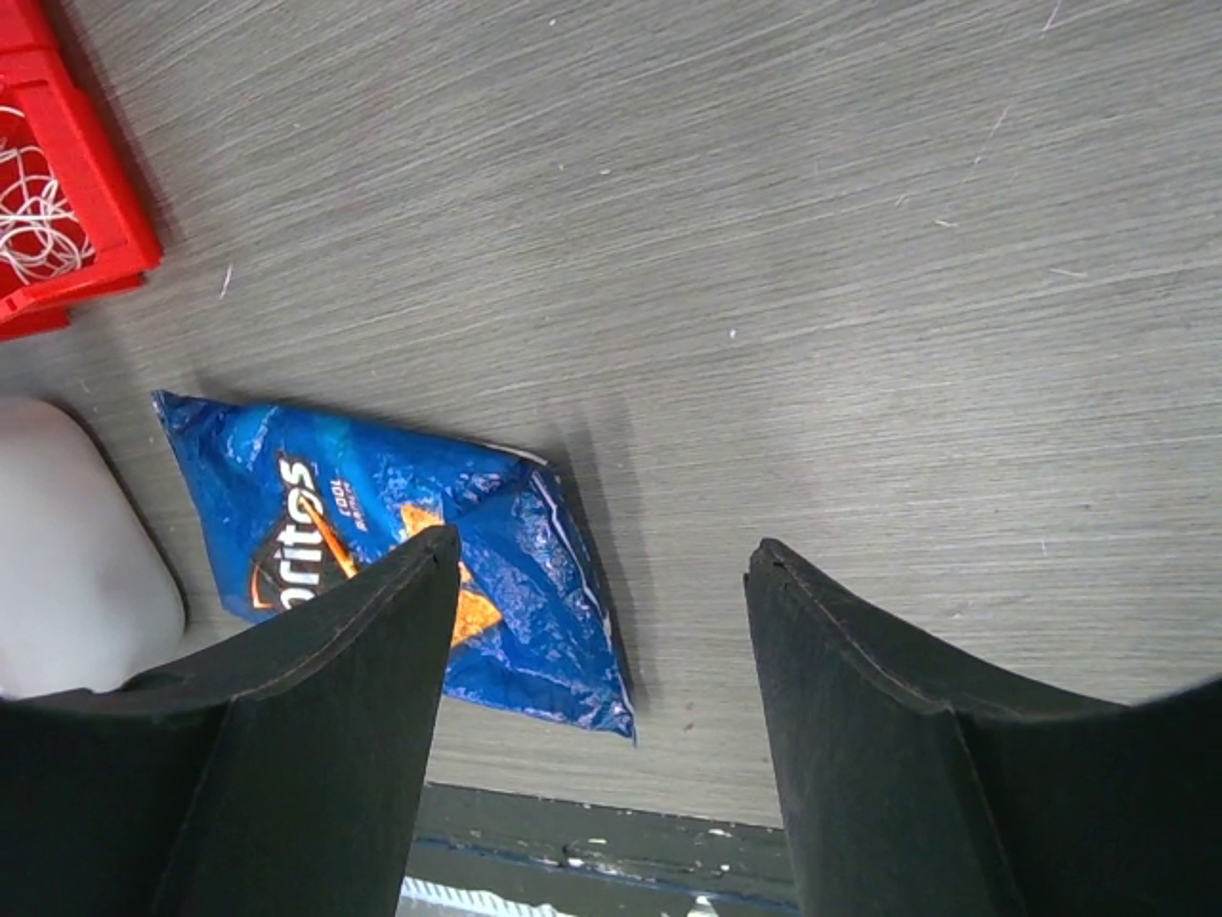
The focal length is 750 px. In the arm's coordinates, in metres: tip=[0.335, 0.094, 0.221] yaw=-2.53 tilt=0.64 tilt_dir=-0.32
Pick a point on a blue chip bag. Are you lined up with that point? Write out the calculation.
Blue chip bag: at (302, 495)
Spot straight below the gripper: (802, 343)
Error right in the picture ≈ -0.284 m
Error up in the picture ≈ -0.115 m
Picture right, in the arm's axes = (cos(yaw), sin(yaw)) = (cos(-2.53), sin(-2.53)) = (-0.819, -0.574)
Picture up, in the arm's axes = (-sin(yaw), cos(yaw)) = (0.574, -0.819)
Move = error right · picture right + error up · picture up = -0.284 · (-0.819, -0.574) + (-0.115) · (0.574, -0.819) = (0.167, 0.257) m
New position = tip + move = (0.335, 0.094) + (0.167, 0.257) = (0.502, 0.351) m
Distance to move = √(0.167² + 0.257²) = 0.306 m
Lined up (within 0.02 m)? 0.306 ≥ 0.02, so no
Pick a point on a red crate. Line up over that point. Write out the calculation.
Red crate: at (35, 85)
Spot straight below the gripper: (802, 343)
Error right in the picture ≈ -0.403 m
Error up in the picture ≈ 0.112 m
Picture right, in the arm's axes = (cos(yaw), sin(yaw)) = (cos(-2.53), sin(-2.53)) = (-0.819, -0.574)
Picture up, in the arm's axes = (-sin(yaw), cos(yaw)) = (0.574, -0.819)
Move = error right · picture right + error up · picture up = -0.403 · (-0.819, -0.574) + 0.112 · (0.574, -0.819) = (0.394, 0.140) m
New position = tip + move = (0.335, 0.094) + (0.394, 0.140) = (0.729, 0.234) m
Distance to move = √(0.394² + 0.140²) = 0.418 m
Already lined up (within 0.02 m)? 0.418 ≥ 0.02, so no
